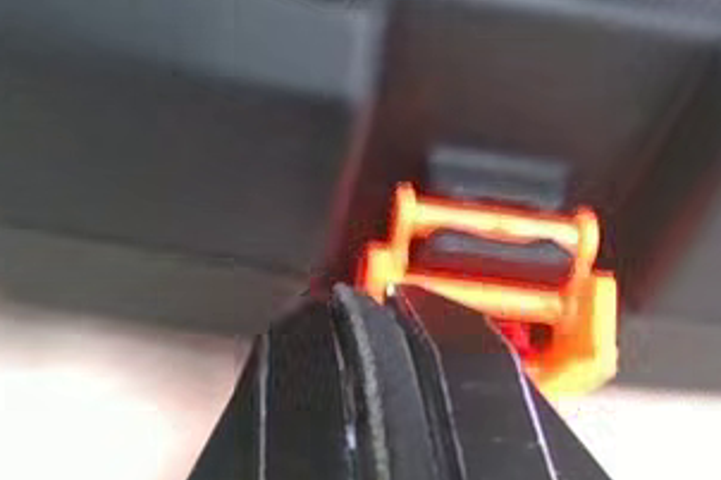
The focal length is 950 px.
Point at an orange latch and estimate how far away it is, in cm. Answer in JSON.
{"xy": [562, 328], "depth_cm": 10.4}
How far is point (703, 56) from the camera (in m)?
0.094
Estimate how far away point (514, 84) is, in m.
0.096
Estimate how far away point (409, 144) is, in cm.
10.0
